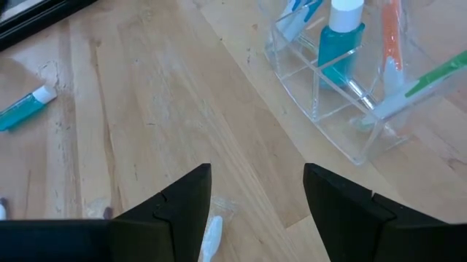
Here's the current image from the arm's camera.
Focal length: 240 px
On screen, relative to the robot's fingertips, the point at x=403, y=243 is lower.
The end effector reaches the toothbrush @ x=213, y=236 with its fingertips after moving 2.9 centimeters to the left, 9.7 centimeters down and 5.9 centimeters forward.
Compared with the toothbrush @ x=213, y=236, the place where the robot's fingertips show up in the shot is higher.
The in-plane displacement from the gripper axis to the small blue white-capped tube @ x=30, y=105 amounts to 31.8 centimeters to the left and 2.9 centimeters down.
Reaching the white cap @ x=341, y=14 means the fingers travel 7.0 centimeters to the right, 7.7 centimeters up and 10.2 centimeters forward.
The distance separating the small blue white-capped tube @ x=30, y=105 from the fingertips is 40.3 centimeters.
